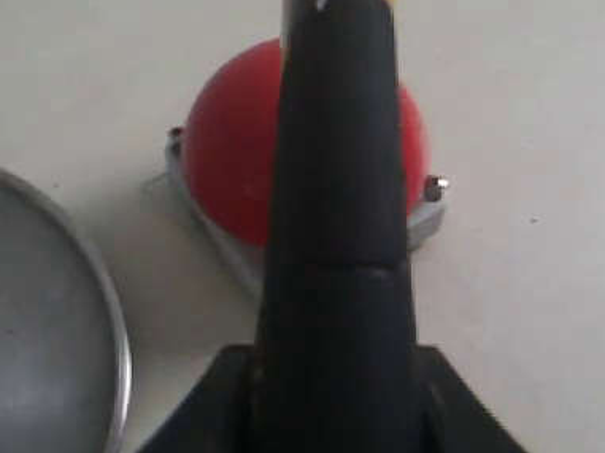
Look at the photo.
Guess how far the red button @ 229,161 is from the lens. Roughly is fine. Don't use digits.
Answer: twenty-six centimetres
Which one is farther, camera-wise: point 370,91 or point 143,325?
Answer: point 143,325
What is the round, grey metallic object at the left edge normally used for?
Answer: Probably holding food or other items
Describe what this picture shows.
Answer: A dark gripper reaches over a red dome on a grey base, with part of a round grey metallic object to the left on a pale surface.
